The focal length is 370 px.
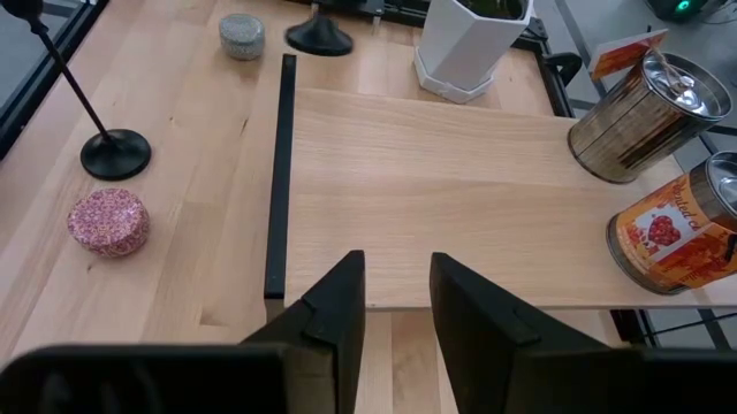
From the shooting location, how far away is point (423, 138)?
327 millimetres

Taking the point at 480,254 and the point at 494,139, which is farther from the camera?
the point at 494,139

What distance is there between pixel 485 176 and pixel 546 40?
1.676 ft

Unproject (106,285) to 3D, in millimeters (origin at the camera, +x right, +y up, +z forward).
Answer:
(-245, -74, 346)

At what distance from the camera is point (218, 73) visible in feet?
1.664

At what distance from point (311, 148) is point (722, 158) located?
290 mm

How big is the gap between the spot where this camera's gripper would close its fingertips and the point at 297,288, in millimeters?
143

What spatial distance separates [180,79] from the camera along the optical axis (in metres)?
0.488

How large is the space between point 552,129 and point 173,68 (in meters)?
0.475

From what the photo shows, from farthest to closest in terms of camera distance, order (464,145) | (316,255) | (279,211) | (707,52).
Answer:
(707,52)
(464,145)
(316,255)
(279,211)

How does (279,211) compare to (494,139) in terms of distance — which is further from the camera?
(494,139)

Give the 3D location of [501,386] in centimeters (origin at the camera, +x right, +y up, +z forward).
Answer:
(2.3, -3.0, 6.2)

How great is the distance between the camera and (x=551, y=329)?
0.206 ft

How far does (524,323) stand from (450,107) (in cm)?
32.0

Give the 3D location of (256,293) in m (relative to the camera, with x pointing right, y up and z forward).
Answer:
(-0.111, -0.087, 0.371)

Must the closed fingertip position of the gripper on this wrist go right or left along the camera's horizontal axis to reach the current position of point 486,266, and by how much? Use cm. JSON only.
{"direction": "right", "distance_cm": 7.7}

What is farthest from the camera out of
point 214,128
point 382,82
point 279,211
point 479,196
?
point 382,82

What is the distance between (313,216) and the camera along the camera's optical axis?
0.869 feet

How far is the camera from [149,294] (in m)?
0.349

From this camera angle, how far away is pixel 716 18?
285.6cm

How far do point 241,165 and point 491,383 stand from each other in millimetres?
421

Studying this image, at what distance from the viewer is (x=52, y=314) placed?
325 millimetres

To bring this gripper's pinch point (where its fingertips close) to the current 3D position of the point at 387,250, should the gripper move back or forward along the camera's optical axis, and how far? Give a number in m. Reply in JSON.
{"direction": "forward", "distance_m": 0.155}

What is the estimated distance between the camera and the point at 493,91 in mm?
597

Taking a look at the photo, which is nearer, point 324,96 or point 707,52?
point 324,96

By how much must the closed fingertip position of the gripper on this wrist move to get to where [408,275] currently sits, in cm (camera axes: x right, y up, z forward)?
(1.8, -2.9, 14.9)

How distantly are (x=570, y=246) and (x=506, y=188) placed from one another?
68 mm
